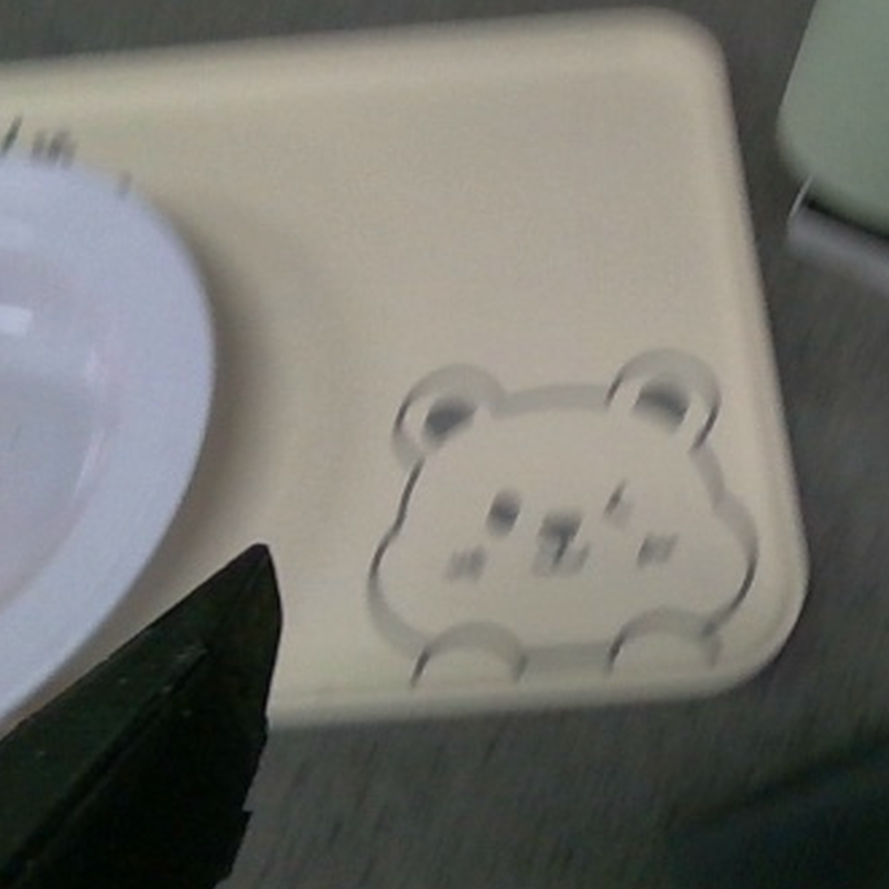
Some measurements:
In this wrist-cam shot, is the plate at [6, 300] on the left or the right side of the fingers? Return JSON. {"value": "left"}
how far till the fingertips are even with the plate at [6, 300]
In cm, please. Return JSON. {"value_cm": 26.6}
